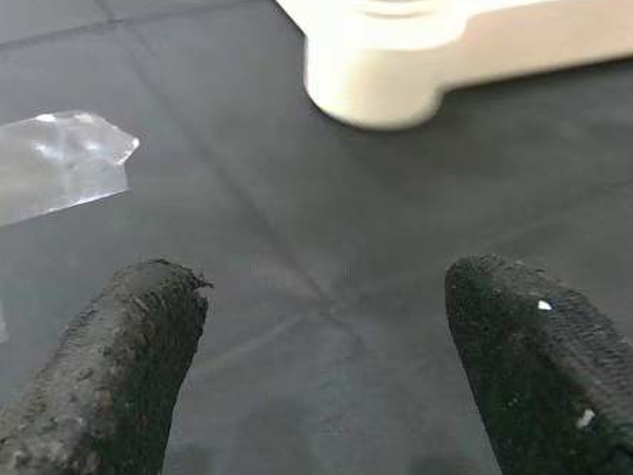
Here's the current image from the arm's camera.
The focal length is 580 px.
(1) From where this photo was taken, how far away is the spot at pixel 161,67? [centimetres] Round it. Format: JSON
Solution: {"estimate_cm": 25}
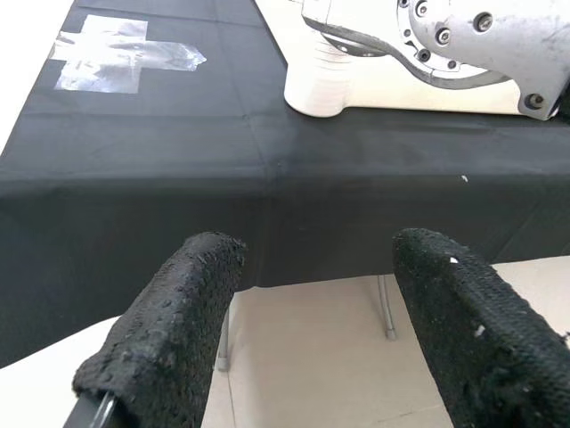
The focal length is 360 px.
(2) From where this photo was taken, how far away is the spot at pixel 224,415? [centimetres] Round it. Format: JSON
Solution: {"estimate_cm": 82}
